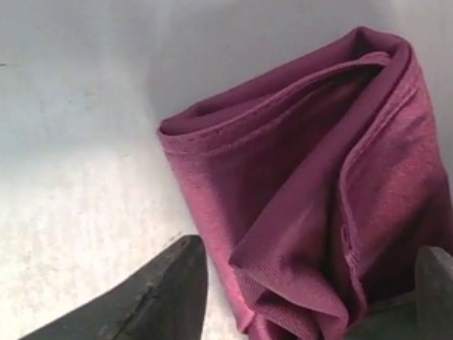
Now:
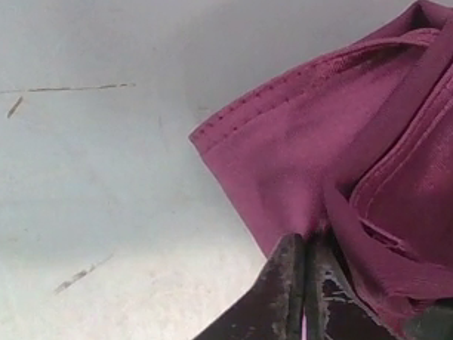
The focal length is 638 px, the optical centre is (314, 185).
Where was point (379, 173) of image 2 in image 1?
moved
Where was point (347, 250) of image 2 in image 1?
moved
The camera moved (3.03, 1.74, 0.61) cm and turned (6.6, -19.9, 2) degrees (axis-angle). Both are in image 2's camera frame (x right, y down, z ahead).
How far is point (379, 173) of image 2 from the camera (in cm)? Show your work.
In image 1: it moved, so can't triangulate
Estimated depth ~ 15.7 cm
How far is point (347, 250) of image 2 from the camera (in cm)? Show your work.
In image 1: it moved, so can't triangulate
Estimated depth ~ 14.6 cm
